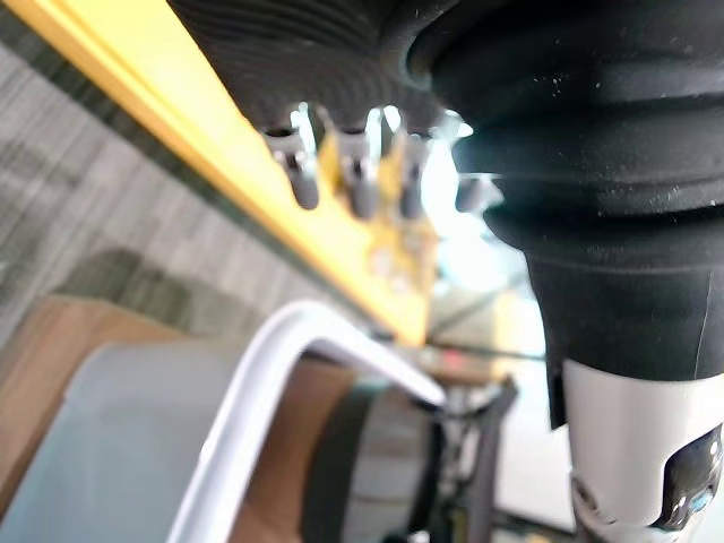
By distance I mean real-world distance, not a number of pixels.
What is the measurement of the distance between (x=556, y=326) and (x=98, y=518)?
34.4cm

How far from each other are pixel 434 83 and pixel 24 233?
2.045ft

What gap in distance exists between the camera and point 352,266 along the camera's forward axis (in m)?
0.778

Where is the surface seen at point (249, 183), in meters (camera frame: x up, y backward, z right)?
(0.158, -0.543, -0.197)

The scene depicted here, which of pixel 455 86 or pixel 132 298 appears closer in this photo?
pixel 455 86

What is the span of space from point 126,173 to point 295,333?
1.720 feet

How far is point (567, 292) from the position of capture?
0.065m

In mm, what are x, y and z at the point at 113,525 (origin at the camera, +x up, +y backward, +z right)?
(-172, -242, -185)

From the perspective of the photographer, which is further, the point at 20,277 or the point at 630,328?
the point at 20,277

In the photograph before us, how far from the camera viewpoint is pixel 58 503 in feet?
0.923

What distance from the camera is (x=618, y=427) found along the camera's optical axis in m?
0.070

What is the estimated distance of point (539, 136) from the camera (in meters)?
0.051

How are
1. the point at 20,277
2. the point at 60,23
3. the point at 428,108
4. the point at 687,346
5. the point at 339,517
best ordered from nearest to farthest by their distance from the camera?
1. the point at 687,346
2. the point at 428,108
3. the point at 339,517
4. the point at 60,23
5. the point at 20,277

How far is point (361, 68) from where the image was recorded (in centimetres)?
7.6

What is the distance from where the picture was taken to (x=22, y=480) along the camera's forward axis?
1.046 ft

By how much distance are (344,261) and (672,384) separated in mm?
706

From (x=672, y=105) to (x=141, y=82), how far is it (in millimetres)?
525

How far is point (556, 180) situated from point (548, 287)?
0.92 inches

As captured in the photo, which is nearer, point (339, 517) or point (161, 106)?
point (339, 517)

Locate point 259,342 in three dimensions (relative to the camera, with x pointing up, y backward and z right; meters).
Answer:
(-0.042, -0.247, -0.082)

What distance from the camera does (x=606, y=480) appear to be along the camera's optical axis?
79mm

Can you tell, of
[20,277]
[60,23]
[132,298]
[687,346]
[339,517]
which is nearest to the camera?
[687,346]

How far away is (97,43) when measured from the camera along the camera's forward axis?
364 millimetres
